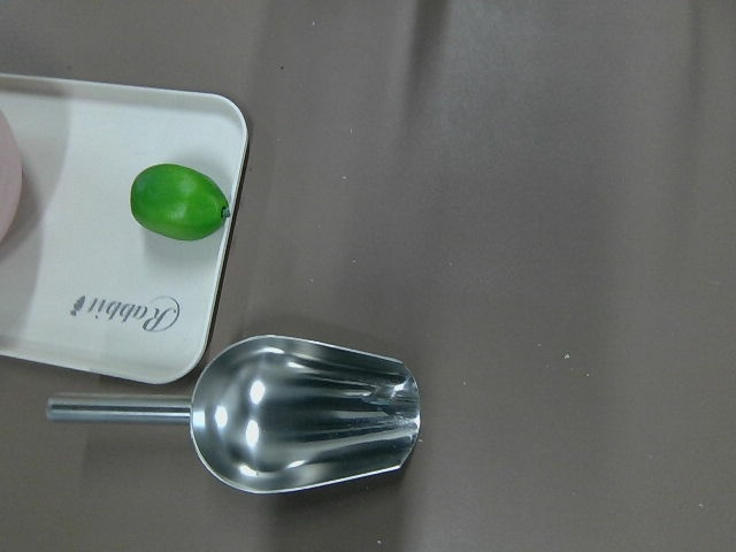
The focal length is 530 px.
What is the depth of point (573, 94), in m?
0.385
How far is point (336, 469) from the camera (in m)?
0.355
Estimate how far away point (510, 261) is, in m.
0.373
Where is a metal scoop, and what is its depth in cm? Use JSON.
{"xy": [284, 414], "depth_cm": 35.9}
